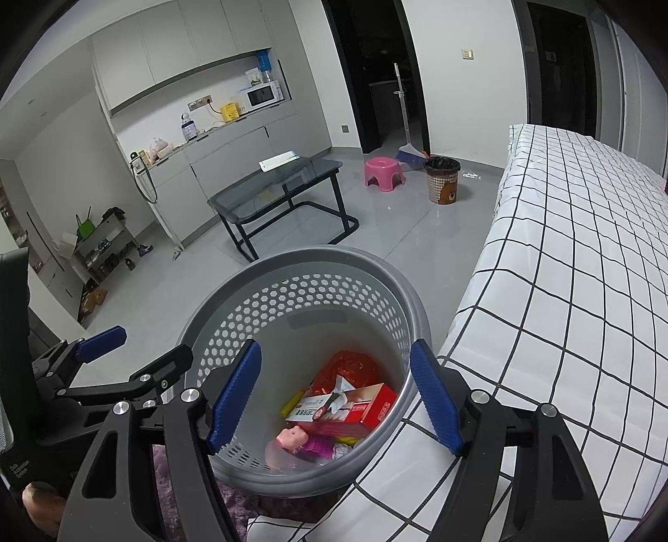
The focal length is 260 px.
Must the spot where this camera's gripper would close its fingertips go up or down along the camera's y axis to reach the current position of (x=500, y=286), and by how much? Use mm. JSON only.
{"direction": "up", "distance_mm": 35}

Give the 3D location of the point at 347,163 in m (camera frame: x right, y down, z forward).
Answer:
(0.117, -1.264, 2.468)

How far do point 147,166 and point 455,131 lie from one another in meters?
2.631

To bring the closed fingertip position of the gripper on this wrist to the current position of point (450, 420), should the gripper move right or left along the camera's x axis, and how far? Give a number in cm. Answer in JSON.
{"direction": "right", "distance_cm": 3.5}

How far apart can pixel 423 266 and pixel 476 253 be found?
312 mm

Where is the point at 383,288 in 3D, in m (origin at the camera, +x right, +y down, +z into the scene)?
(0.048, 0.004, 0.258)

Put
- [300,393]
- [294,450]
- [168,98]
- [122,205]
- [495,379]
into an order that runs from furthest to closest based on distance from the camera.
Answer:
[122,205], [168,98], [300,393], [294,450], [495,379]

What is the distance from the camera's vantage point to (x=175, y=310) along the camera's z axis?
4.863 ft

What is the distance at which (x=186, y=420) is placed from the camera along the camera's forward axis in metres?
0.060

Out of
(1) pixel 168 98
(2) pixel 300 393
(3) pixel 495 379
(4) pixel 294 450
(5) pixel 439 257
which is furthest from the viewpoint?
(1) pixel 168 98

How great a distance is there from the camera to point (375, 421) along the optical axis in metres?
0.228

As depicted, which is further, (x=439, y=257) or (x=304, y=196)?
(x=304, y=196)

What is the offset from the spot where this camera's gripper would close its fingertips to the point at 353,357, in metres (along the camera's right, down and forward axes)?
(0.026, 0.076, 0.256)

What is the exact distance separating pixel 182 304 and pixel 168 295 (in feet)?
0.817

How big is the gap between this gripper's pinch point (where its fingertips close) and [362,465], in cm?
7.9

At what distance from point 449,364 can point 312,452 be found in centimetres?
30.2

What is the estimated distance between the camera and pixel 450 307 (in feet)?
3.428

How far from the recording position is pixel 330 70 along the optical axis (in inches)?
78.92

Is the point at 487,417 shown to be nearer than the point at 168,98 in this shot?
Yes

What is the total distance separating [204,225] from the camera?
2.123 meters

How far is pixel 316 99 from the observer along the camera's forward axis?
235.6 cm

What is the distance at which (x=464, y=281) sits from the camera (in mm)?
1119

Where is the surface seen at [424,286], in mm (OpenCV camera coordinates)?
(415, 8, 1161)

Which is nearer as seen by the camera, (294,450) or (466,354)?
(466,354)

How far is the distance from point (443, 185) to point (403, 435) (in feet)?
5.490

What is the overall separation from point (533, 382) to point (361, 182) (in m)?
2.164

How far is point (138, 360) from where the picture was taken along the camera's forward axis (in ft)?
4.097
